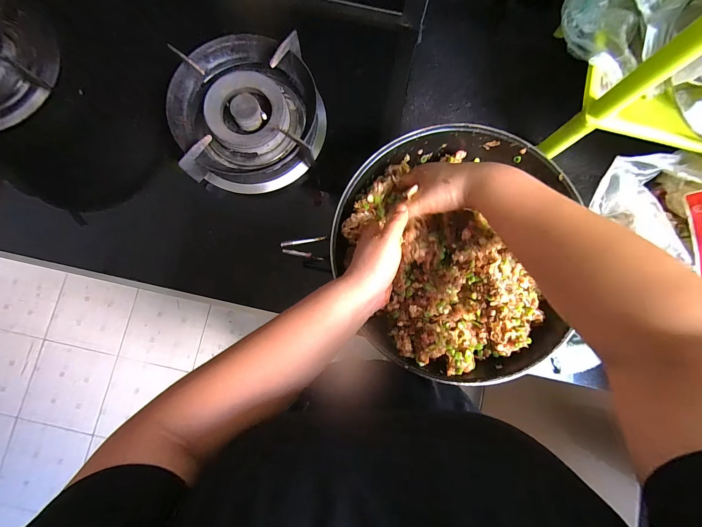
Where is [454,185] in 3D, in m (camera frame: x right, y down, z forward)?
(0.105, -0.080, 0.310)

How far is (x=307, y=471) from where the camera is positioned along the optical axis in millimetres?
255

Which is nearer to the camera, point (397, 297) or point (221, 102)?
point (397, 297)

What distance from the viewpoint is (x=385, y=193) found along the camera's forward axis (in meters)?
0.371

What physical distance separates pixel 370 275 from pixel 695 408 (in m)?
0.228

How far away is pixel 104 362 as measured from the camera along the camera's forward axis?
1.228 metres

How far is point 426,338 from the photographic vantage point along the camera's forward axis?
0.344 meters

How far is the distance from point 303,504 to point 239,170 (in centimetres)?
42.3

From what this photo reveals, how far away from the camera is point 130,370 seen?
1198 millimetres

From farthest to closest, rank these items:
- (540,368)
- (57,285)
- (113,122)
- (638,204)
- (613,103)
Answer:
(57,285) > (113,122) > (540,368) > (638,204) > (613,103)

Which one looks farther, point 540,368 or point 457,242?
point 540,368

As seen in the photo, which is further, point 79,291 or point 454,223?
point 79,291

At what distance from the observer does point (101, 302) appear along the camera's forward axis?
4.051 feet

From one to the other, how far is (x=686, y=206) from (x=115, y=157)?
936 mm

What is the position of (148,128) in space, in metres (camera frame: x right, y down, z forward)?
(-0.428, -0.283, 0.639)

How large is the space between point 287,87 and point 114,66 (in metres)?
0.356

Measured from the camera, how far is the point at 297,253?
37.2 cm

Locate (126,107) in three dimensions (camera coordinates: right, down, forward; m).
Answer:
(-0.440, -0.306, 0.594)

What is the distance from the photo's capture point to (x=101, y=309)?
1.223 m

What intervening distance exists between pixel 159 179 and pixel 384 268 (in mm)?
627

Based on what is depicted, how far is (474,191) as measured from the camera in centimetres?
29.5

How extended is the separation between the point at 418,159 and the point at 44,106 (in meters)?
0.622

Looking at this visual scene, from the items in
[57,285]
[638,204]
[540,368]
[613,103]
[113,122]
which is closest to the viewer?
[613,103]
